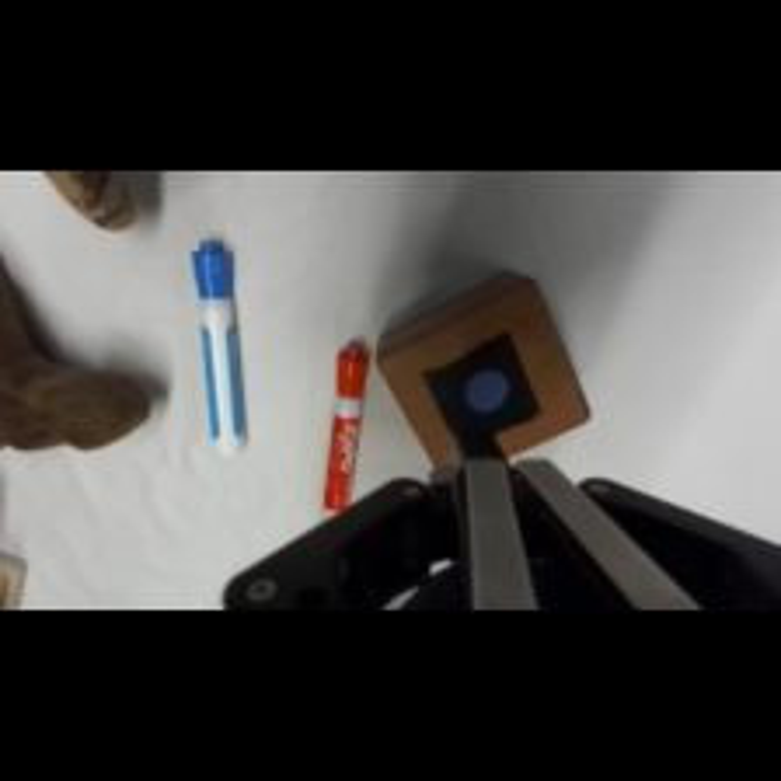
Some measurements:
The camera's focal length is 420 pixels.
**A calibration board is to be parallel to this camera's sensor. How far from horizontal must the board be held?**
Approx. 19 degrees.

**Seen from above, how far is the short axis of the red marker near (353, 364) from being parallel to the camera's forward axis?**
Approx. 82 degrees.

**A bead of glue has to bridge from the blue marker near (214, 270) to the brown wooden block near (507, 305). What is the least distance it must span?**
Approx. 7.9 centimetres.

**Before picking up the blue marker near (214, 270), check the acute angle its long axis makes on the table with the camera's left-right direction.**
Approx. 88 degrees.

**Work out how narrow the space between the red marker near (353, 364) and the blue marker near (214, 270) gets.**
Approx. 5.1 centimetres.

